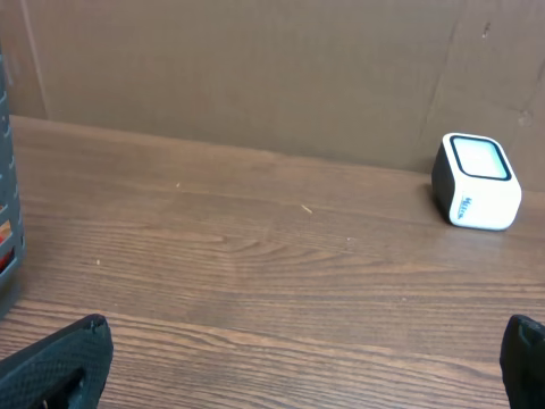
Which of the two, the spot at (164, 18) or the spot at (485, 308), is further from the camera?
Of the spot at (164, 18) and the spot at (485, 308), the one sitting further away is the spot at (164, 18).
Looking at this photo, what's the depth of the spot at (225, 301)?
In this image, the depth of the spot at (225, 301) is roughly 32.7 cm.
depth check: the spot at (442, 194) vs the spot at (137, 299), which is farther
Of the spot at (442, 194) and the spot at (137, 299), the one with the larger depth is the spot at (442, 194).
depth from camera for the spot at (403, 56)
From where the picture was taken, the spot at (403, 56) is about 53.5 cm away.
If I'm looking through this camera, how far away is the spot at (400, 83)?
The spot at (400, 83) lies at roughly 55.4 cm from the camera.
